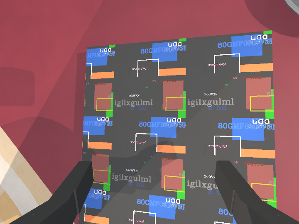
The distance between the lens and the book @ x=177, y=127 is 5.4in.
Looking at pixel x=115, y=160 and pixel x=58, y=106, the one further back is pixel x=58, y=106.
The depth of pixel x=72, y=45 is 7.9in.
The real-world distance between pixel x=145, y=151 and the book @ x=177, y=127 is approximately 1.1in.
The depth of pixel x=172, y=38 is 6.9in.
